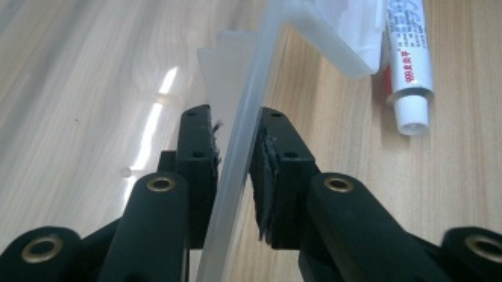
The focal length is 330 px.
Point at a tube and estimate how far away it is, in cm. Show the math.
Pixel: (407, 75)
Edges: (392, 49), (428, 46)
Apparent size = √((428 − 392)² + (49 − 46)²) = 36 px
Actual size ≈ 1.8 cm
Depth = focal length × actual size / apparent size = 330 × 1.8 / 36 = 16.5 cm
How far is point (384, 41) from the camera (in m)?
0.193
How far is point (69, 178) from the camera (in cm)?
18.9
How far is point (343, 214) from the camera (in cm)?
6.5
